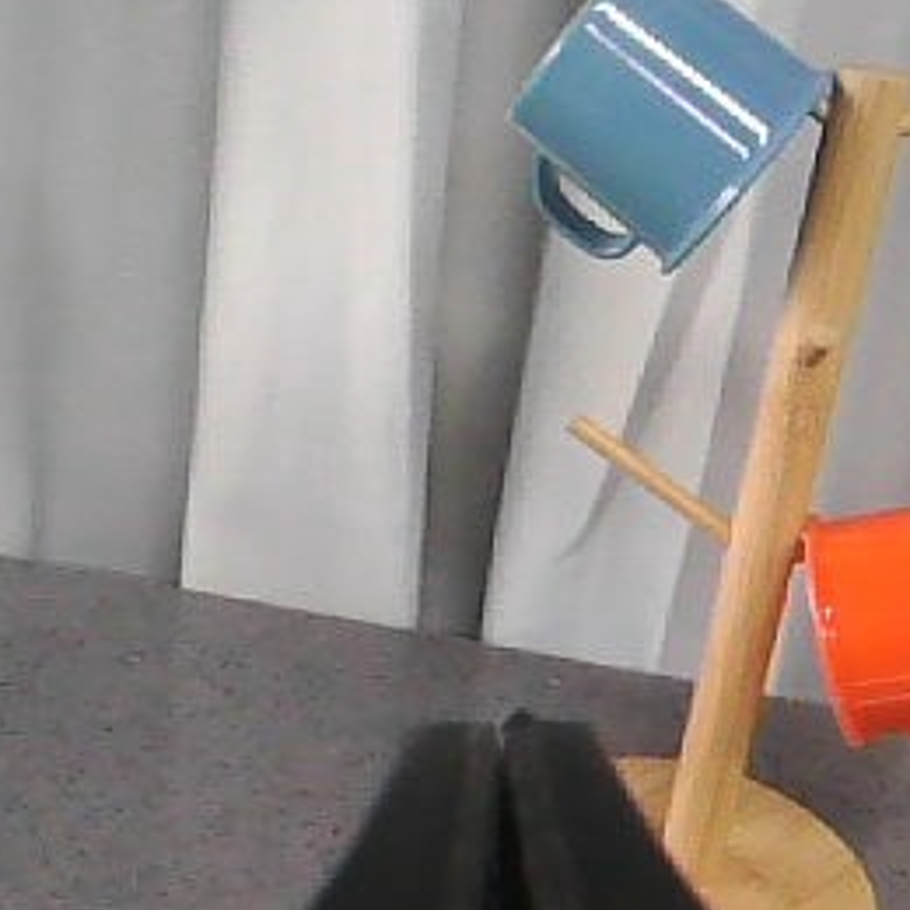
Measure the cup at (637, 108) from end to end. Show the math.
Physical size ≈ 6.6 cm
Edges: (554, 42), (740, 190)
Apparent size = √((740 - 554)² + (190 - 42)²) = 238 px
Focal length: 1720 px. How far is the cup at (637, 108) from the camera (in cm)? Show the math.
Depth = focal length · physical size / apparent size = 1720 · 6.6 / 238 = 47.7 cm
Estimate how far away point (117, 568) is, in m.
0.762
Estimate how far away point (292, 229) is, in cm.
68.3
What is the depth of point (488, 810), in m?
0.098
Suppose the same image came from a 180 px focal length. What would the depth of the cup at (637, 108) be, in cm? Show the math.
Depth = focal length · physical size / apparent size = 180 · 6.6 / 238 = 5.0 cm
